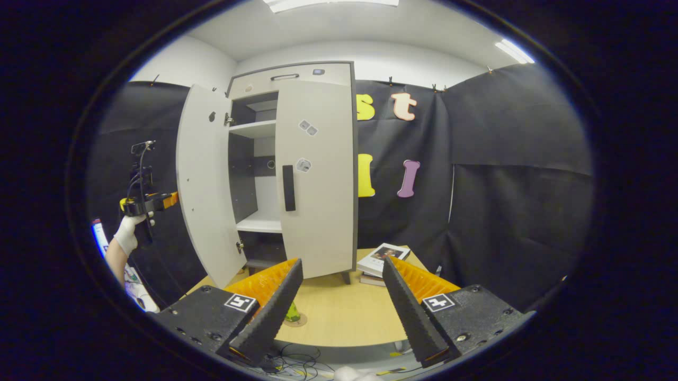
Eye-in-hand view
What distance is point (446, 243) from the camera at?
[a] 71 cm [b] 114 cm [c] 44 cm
b
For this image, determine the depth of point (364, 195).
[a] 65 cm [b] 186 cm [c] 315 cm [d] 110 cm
d
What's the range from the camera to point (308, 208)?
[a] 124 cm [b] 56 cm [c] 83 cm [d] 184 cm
b
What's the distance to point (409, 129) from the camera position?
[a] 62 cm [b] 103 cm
b
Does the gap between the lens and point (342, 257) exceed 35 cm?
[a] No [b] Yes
b
